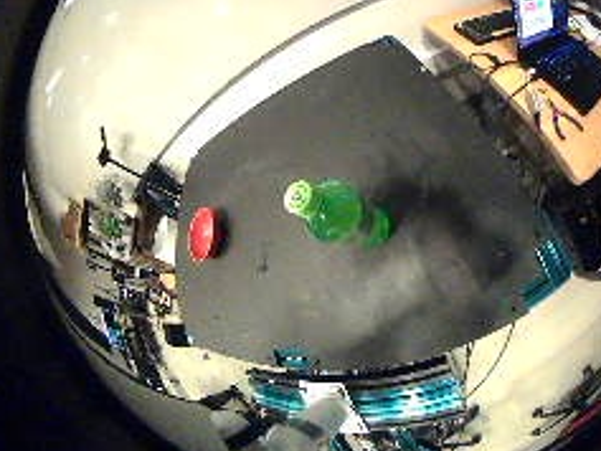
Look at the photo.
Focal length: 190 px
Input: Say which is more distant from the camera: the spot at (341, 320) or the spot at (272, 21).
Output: spot at (272, 21)
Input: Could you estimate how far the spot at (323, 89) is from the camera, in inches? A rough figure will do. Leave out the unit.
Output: 22
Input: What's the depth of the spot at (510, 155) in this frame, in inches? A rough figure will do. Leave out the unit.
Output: 24
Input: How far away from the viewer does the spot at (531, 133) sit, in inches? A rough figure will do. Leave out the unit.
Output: 18
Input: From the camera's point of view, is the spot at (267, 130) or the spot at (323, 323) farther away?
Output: spot at (267, 130)
